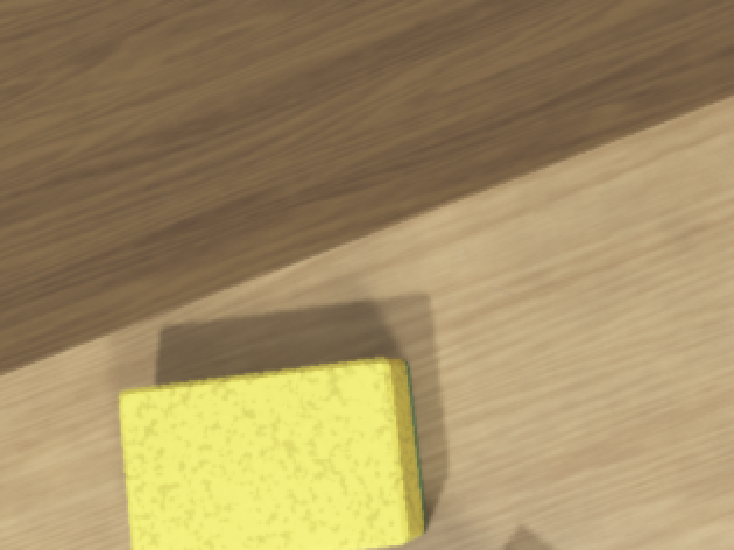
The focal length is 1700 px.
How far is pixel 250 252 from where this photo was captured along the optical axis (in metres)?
1.38

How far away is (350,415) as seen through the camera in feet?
2.05

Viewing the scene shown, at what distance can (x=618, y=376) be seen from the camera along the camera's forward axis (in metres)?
0.65

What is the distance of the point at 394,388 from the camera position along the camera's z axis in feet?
2.07

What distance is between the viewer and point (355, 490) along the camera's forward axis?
62.4 cm

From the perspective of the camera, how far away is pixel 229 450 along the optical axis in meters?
0.64

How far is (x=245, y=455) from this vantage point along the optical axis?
634 mm

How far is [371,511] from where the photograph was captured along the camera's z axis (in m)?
0.62

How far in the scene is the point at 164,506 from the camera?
25.17 inches
